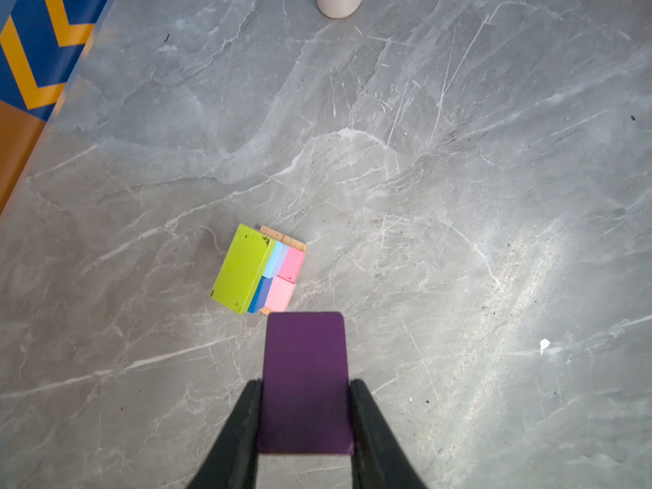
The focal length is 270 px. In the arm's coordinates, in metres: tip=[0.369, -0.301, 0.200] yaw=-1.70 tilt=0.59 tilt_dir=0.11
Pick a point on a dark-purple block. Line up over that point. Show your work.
Dark-purple block: at (305, 351)
Where the gripper would land: (303, 398)
Error right in the image: about 0.000 m
Error up in the image: about 0.014 m
Image right, in the arm's axes = (cos(yaw), sin(yaw)) = (cos(-1.70), sin(-1.70)) = (-0.129, -0.992)
Image up, in the arm's axes = (-sin(yaw), cos(yaw)) = (0.992, -0.129)
Move = error right * image right + error up * image up = 0.000 * (-0.129, -0.992) + 0.014 * (0.992, -0.129) = (0.014, -0.002) m
Target = tip + move = (0.369, -0.301) + (0.014, -0.002) = (0.383, -0.303) m
Distance to move = sqrt(0.014^2 + (-0.002)^2) = 0.014 m
Lined up before the move (within 0.02 m)? 0.014 < 0.02, so yes
